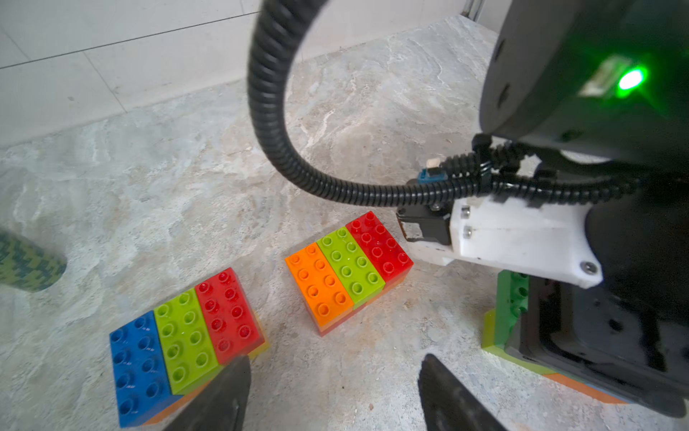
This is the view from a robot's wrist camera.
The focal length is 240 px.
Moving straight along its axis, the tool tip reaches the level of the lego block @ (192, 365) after 5 cm.
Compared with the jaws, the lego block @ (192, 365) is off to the left.
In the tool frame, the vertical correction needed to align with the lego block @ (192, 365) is 7 cm down.
